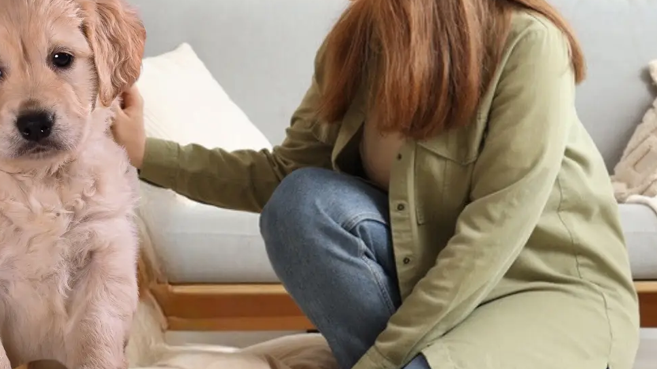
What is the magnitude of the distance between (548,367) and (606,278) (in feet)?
0.59

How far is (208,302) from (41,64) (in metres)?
1.02

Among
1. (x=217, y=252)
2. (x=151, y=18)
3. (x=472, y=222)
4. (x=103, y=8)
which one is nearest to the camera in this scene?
(x=103, y=8)

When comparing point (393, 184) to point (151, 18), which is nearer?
point (393, 184)

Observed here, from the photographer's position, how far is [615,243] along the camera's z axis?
1.75 m

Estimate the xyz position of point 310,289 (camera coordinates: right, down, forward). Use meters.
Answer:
(-0.03, 0.14, 1.72)

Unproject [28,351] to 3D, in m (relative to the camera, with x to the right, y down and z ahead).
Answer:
(-0.34, 0.19, 1.42)

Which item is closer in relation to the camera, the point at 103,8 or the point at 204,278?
the point at 103,8

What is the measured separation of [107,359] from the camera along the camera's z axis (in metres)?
1.46

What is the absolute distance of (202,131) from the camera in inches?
96.1

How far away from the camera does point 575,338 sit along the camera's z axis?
1655 mm

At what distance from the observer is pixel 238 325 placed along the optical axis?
89.8 inches

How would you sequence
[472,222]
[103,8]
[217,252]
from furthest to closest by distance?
1. [217,252]
2. [472,222]
3. [103,8]

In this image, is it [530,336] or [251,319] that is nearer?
[530,336]

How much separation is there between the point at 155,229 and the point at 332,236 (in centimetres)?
24

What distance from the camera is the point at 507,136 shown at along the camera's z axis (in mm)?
1614

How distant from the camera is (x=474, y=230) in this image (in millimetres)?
1591

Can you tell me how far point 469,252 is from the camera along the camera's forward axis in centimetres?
158

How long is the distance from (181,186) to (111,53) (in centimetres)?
46

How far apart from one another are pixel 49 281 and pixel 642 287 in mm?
1322

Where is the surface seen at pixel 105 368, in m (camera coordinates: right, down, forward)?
(-0.26, 0.22, 1.47)

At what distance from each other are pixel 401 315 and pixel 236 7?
1435 millimetres

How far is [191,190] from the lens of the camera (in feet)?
5.96
